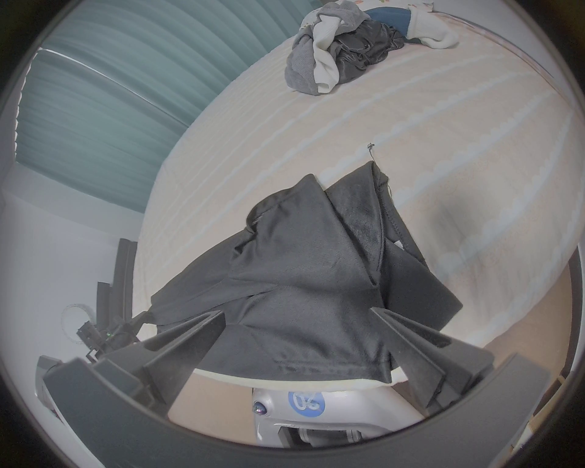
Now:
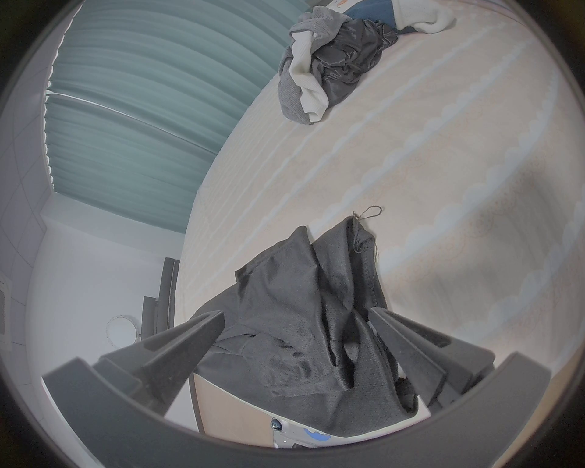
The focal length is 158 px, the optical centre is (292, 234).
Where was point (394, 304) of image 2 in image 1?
[412, 229]
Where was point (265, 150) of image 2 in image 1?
[260, 114]
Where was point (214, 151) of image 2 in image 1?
[186, 123]
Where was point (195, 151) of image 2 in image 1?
[166, 121]
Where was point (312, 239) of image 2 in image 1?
[324, 187]
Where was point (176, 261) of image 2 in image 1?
[133, 243]
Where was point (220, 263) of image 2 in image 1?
[198, 226]
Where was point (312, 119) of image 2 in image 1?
[320, 90]
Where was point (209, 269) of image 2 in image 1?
[181, 236]
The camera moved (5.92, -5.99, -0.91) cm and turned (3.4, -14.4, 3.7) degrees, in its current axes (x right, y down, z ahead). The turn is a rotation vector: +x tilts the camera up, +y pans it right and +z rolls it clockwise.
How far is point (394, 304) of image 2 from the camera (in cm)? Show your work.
Same point in image 1: (412, 229)
Lens distortion: too large to triangulate
Depth by eye ≈ 10.2 cm
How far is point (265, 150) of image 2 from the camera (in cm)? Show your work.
Same point in image 1: (260, 114)
Lens distortion: too large to triangulate
Depth by eye ≈ 36.8 cm
